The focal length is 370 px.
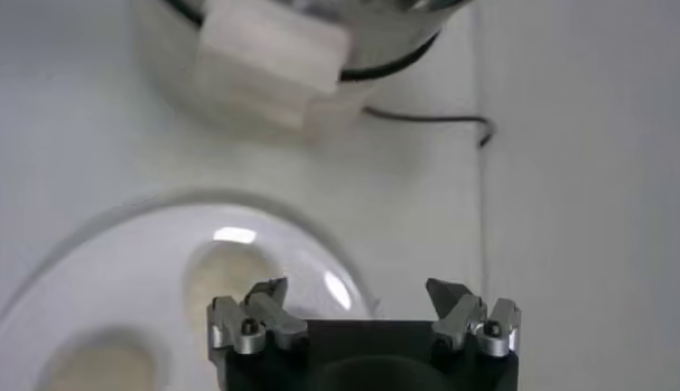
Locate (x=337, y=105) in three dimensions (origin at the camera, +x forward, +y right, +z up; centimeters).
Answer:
(41.5, -0.2, 10.1)

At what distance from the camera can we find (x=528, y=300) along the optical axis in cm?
44.0

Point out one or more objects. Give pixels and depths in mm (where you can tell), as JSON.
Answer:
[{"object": "plate", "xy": [114, 231], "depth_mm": 310}, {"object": "baozi", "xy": [220, 277], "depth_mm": 334}, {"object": "thin cable", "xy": [427, 118]}]

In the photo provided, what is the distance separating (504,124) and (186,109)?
1.284ft

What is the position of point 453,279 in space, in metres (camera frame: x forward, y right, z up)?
(0.414, 0.128, -0.095)

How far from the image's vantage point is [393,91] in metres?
0.44

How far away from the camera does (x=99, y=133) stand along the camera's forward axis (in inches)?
13.12

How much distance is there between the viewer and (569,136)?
1.675ft

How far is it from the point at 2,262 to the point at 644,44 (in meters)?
0.87

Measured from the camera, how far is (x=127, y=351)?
299 millimetres

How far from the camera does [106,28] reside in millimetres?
356

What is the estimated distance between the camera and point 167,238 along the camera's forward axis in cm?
32.4

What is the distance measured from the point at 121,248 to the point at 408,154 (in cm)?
30.7

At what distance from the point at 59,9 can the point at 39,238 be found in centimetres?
21.6

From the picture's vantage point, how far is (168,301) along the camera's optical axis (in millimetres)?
317

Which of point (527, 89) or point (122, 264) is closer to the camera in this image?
point (122, 264)

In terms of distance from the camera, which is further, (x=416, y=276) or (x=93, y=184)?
(x=416, y=276)
